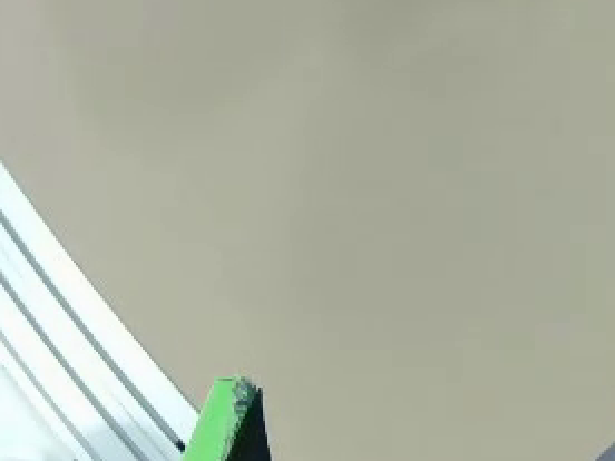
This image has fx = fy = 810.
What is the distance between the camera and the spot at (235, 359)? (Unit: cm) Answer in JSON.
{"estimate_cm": 42}

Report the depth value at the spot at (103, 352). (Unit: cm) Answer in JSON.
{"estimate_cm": 58}

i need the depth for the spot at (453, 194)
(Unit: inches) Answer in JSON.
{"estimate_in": 16}

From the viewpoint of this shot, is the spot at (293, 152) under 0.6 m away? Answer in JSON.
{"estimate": true}

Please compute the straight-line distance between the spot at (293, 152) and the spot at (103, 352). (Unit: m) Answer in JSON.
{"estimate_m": 0.25}

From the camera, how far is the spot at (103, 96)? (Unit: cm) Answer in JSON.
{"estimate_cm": 44}

